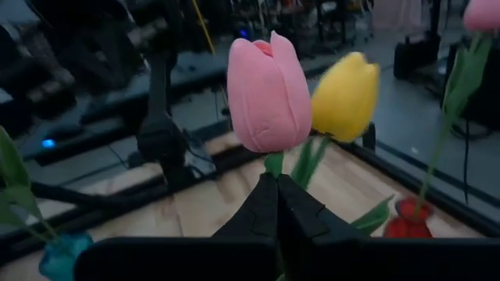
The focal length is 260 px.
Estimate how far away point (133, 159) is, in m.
0.795
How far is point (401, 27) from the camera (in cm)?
449.9
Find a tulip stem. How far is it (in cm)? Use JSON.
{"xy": [273, 162], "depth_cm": 10.3}
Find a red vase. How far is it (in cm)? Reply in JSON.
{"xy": [407, 226], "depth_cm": 29.2}
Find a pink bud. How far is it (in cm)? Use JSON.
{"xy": [269, 100], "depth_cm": 9.3}
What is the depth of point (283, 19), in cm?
457.7
